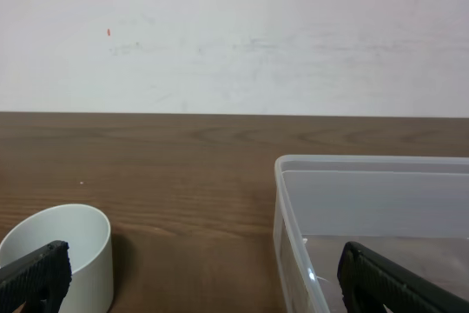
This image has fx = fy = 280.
<question>How far back from the lens is the container seen at <393, 203>?</question>
<answer>The camera's distance to the container seen at <393, 203> comes out to 0.300 metres.</answer>
<question>How far back from the lens is the pale white cup seen at <72, 223>?</question>
<answer>The camera's distance to the pale white cup seen at <72, 223> comes out to 0.248 metres.</answer>
<question>Is the pale white cup seen at <72, 223> positioned to the left or right of the gripper in this frame?</question>
<answer>Relative to the end effector, the pale white cup seen at <72, 223> falls on the left.</answer>
<question>Identify whether the container seen at <393, 203> is left or right of the gripper in the image.</question>
<answer>For alignment with the container seen at <393, 203>, the direction of travel is right.</answer>
